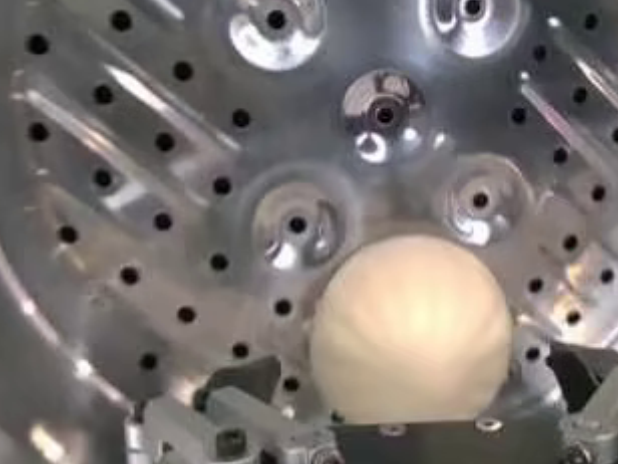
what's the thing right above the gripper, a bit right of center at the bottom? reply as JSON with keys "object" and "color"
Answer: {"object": "smooth rounded dome-like item", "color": "cream"}
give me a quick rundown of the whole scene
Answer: The camera looks at a shiny metal surface full of small dark holes, with raised ridges on both sides and round dimples in the middle. A smooth cream-colored rounded object sits in front of it, near the bottom. Parts of the gripper show along the bottom edge.
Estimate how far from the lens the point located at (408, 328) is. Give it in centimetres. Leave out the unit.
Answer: 24.4
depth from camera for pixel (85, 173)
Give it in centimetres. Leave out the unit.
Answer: 23.5
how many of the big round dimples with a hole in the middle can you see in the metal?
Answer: There are five big round dimples with a hole in the middle.
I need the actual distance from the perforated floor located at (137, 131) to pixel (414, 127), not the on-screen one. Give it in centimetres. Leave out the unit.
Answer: 9.9
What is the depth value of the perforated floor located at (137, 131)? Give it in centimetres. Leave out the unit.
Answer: 23.3
